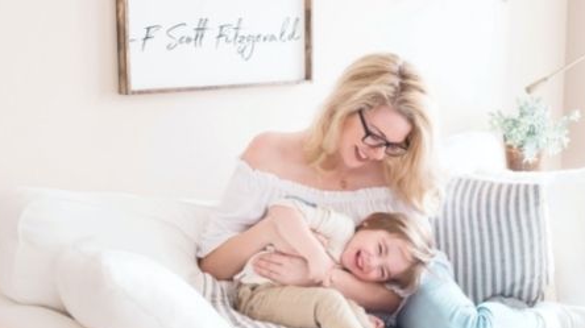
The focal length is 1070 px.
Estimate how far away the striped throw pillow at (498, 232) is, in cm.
262.7
